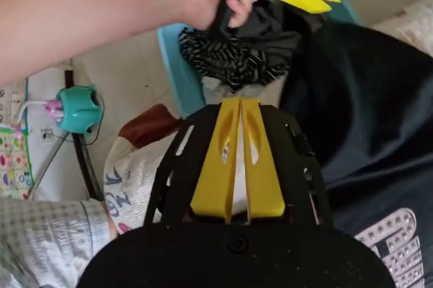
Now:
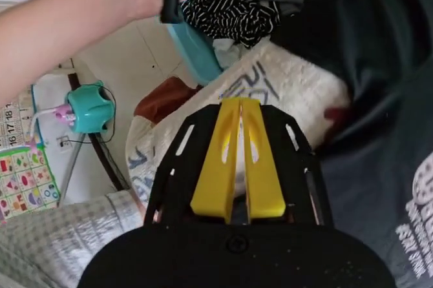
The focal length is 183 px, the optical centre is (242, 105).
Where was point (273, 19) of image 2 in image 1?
[259, 69]
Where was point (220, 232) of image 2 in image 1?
on the gripper
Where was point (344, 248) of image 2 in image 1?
on the gripper
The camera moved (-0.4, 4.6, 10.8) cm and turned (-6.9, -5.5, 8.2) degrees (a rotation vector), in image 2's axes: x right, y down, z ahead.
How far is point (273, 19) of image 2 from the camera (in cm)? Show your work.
Match in image 1: (259, 69)
Lens distortion: too large to triangulate
Depth by eye ≈ 51.3 cm
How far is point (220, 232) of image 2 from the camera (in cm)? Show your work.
Match in image 1: it moves with the camera, so can't triangulate
Depth by eye ≈ 4.7 cm
